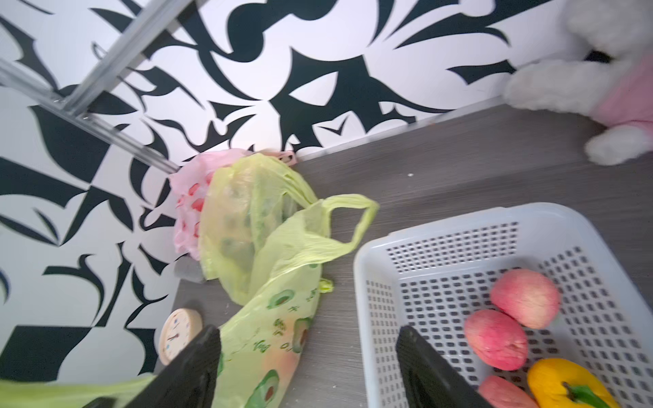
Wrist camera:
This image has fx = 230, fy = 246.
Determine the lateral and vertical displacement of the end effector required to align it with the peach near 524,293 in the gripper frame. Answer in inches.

right by 10.0; down by 4.9

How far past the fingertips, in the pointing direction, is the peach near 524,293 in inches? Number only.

5.6

